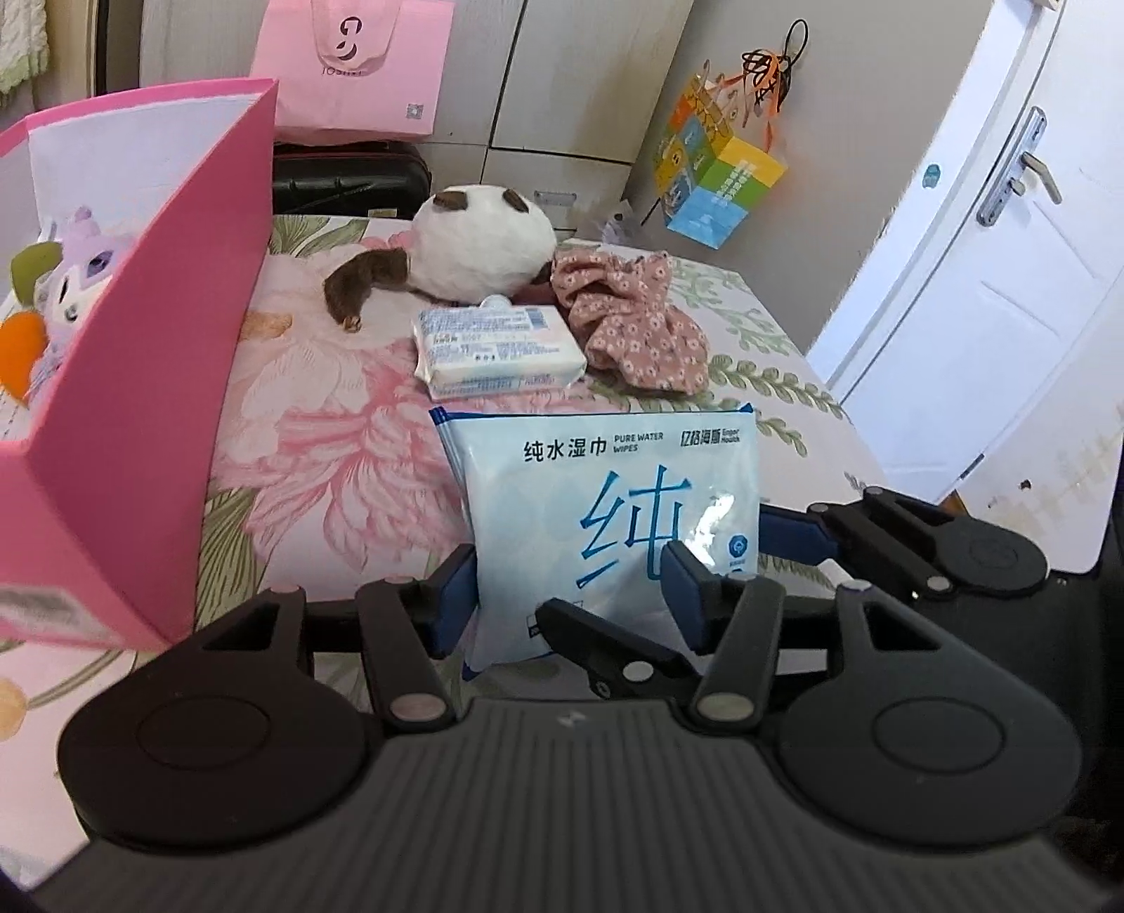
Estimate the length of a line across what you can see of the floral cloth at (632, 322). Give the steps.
Physical span ≈ 8.4 cm
Endpoints: (597, 250), (666, 393)
Span in the image = √((666 − 597)² + (393 − 250)²) = 159 px
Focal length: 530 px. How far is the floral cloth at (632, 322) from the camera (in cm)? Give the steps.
Depth = focal length × physical span / span in the image = 530 × 8.4 / 159 = 28.0 cm
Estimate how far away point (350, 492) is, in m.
0.192
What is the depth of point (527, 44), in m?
0.768
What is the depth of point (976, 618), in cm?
10.2
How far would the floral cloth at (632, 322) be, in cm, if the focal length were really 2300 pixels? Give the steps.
Depth = focal length × physical span / span in the image = 2300 × 8.4 / 159 = 121.5 cm
